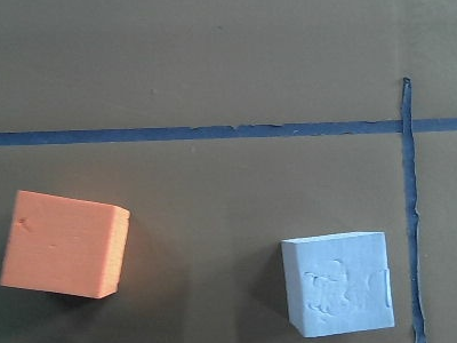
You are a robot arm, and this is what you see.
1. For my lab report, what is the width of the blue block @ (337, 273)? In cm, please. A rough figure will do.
7cm
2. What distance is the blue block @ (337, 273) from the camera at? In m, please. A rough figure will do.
0.34m
